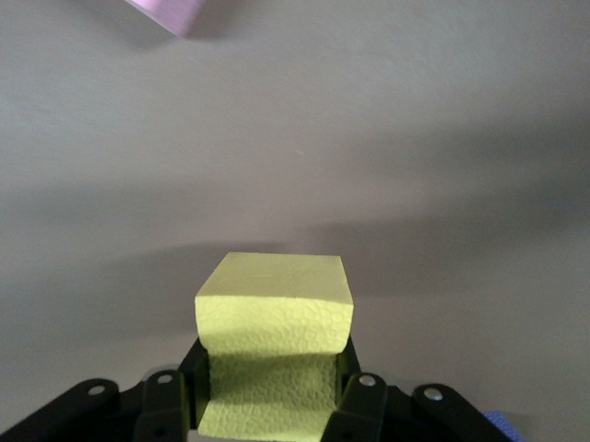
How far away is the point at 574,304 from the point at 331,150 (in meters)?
0.250

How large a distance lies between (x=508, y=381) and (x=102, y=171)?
0.382m

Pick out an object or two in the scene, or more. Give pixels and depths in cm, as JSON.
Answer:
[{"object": "yellow block", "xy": [274, 314], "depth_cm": 13.3}]

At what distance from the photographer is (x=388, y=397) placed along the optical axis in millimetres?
113

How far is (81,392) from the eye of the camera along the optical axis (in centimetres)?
10.5

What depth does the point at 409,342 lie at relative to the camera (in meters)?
0.304

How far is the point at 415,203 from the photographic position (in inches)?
10.60

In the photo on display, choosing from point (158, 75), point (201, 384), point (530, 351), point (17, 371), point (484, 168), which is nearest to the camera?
point (201, 384)

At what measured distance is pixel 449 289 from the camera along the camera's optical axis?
0.957 feet

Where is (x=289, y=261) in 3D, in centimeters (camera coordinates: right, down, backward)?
(-0.4, 1.8, -17.3)

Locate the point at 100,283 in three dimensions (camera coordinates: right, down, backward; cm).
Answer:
(-15.3, 4.5, -27.4)

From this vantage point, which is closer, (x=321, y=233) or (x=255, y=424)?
(x=255, y=424)

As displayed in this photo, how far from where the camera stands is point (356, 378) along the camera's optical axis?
0.384ft

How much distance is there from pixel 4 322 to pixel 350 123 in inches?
12.12

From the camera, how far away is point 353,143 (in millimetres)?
254

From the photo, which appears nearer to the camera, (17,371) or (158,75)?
(158,75)

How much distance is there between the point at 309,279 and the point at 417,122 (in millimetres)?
161

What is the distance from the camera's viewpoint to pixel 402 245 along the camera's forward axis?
0.278 meters
